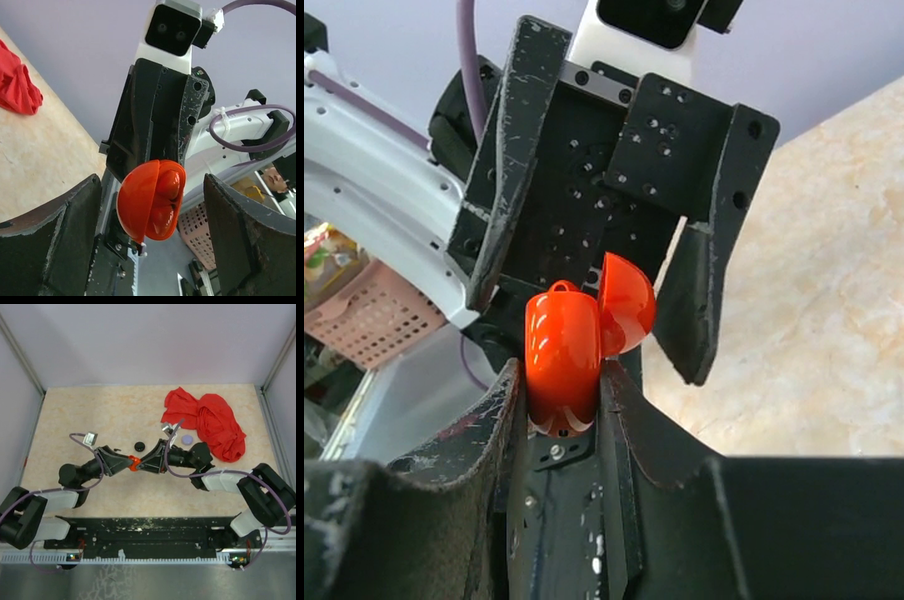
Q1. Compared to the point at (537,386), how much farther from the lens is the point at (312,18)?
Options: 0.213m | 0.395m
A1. 0.213m

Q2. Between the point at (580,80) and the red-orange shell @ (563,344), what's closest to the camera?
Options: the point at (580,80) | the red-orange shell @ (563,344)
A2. the red-orange shell @ (563,344)

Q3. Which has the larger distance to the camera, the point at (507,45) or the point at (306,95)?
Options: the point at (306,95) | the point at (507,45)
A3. the point at (507,45)

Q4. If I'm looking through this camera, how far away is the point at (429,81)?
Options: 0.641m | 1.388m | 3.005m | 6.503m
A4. 0.641m

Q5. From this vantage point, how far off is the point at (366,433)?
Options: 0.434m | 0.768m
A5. 0.768m

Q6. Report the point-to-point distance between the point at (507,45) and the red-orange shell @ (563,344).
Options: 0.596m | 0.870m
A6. 0.596m

